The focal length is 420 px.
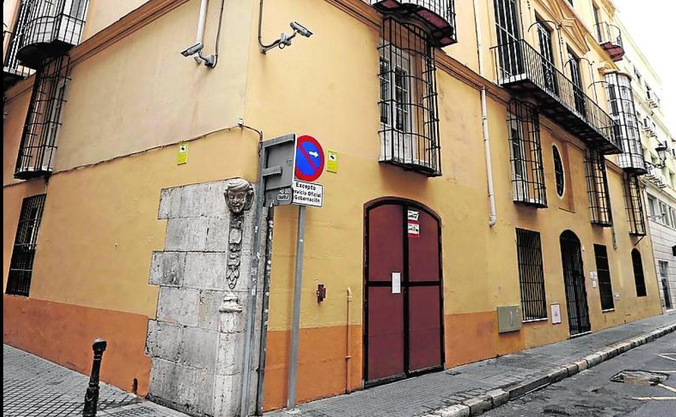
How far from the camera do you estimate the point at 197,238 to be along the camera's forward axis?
215 inches

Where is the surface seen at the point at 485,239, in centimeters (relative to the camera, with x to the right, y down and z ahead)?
(319, 67, 909)

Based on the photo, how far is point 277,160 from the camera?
5293 millimetres

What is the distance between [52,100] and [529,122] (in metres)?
11.7

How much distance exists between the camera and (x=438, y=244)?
796cm

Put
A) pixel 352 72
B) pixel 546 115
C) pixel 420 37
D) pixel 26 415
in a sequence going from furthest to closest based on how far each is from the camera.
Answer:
pixel 546 115, pixel 420 37, pixel 352 72, pixel 26 415

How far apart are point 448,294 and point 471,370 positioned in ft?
4.57

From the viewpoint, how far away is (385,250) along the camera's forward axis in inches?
273

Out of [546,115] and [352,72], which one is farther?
[546,115]

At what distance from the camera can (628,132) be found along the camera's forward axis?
17484 millimetres

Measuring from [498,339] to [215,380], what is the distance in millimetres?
6412

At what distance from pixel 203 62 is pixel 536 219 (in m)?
8.97

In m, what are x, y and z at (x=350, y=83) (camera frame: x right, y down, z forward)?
(0.20, -2.04, 6.87)

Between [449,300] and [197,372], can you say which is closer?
[197,372]

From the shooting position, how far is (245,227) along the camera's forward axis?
516 centimetres

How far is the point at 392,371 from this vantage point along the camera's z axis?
21.9 ft

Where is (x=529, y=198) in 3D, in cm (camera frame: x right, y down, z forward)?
(478, -25, 1048)

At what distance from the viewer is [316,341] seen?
567 centimetres

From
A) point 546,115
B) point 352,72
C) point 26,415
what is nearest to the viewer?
point 26,415

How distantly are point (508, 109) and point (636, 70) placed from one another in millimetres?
18606

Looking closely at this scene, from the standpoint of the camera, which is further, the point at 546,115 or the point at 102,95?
the point at 546,115

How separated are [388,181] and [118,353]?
4.88 metres

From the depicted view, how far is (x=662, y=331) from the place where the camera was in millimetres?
13141
